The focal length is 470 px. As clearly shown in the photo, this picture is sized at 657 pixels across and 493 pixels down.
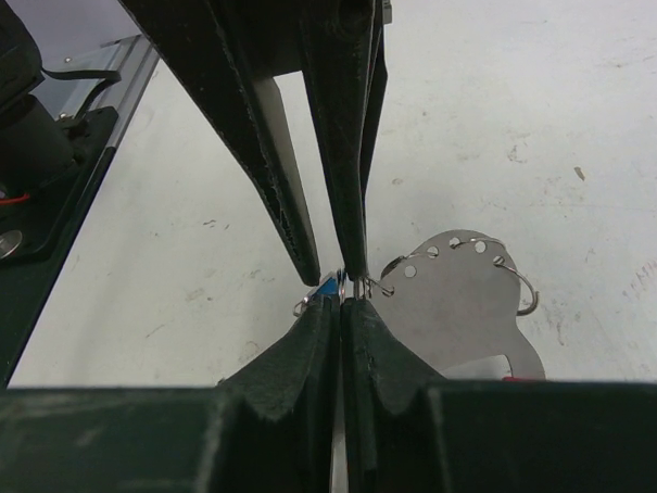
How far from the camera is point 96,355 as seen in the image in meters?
0.272

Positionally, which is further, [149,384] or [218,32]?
[149,384]

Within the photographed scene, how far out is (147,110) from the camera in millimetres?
473

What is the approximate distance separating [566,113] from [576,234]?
0.111 metres

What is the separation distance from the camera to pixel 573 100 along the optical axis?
1.045 feet

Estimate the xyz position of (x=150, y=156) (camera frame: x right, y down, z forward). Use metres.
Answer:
(-0.151, -0.076, 0.409)

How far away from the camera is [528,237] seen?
250mm

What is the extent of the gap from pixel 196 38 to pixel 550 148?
251 mm

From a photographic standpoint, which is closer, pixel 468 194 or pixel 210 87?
pixel 210 87

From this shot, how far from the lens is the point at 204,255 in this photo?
0.306 meters

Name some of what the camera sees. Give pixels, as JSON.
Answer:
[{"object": "blue-headed key", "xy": [331, 281]}]

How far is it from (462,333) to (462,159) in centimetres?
17.7

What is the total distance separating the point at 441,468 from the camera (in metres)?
0.034

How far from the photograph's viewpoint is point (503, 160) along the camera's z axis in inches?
11.65

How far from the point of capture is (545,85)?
13.31 inches

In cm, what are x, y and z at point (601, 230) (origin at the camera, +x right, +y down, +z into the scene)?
(14.4, -0.8, 24.1)

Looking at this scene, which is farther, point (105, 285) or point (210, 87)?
point (105, 285)

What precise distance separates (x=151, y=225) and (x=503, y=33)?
33.4 cm
